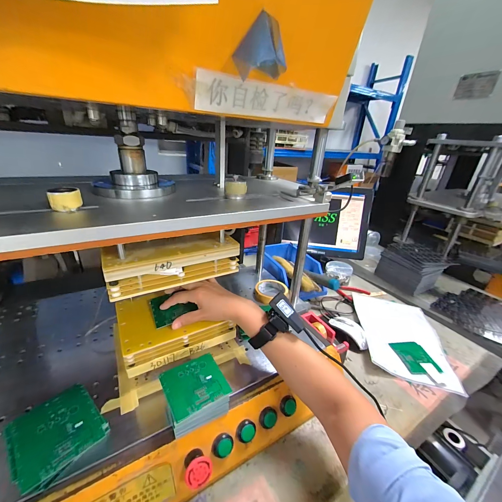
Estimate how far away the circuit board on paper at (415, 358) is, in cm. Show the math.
Edge pixels: (388, 344), (442, 372)
True span ≈ 15.6 cm
Span in pixels = √((442 - 388)² + (372 - 344)²) = 61 px
Focal length ≈ 240 px
Distance from the camera = focal length × true span / span in pixels = 240 × 15.6 / 61 = 61.4 cm
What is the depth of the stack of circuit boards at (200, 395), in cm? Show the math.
Edge pixels: (168, 412), (228, 382)
True span ≈ 10.3 cm
Span in pixels = √((228 - 168)² + (412 - 382)²) = 67 px
Distance from the camera = focal length × true span / span in pixels = 240 × 10.3 / 67 = 36.9 cm
